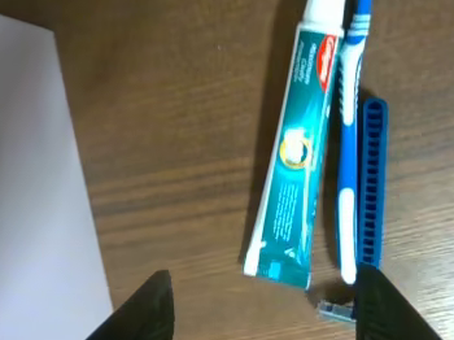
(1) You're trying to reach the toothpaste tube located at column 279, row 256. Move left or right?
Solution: right
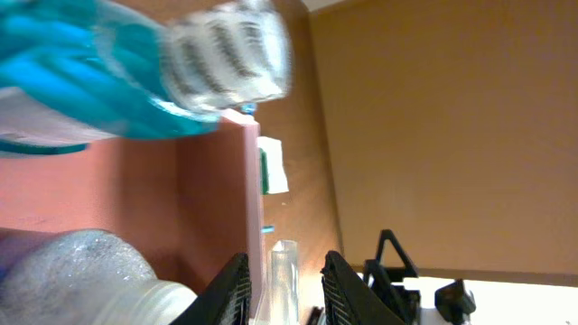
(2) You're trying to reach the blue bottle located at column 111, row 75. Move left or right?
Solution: left
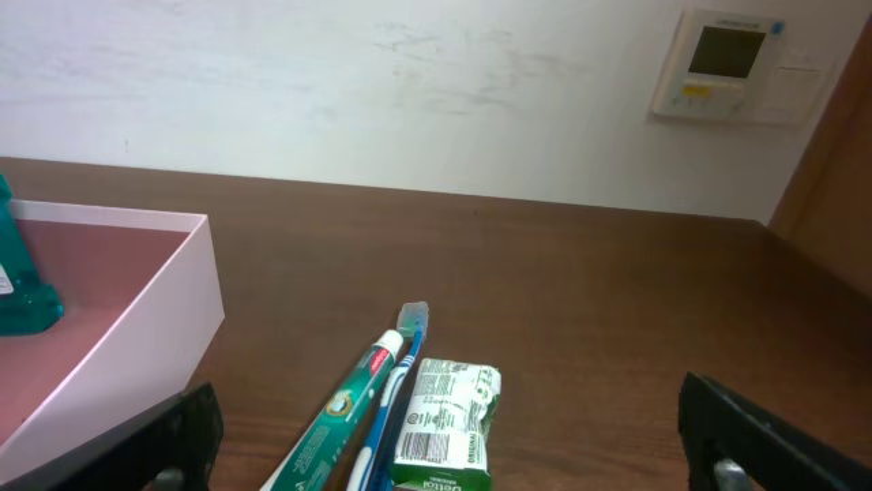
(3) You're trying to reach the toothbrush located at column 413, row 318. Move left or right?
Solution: left
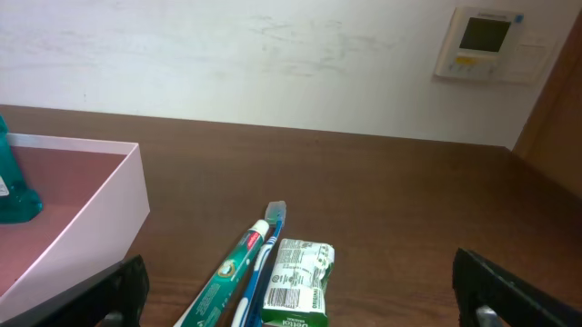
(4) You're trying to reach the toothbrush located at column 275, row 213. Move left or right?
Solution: left
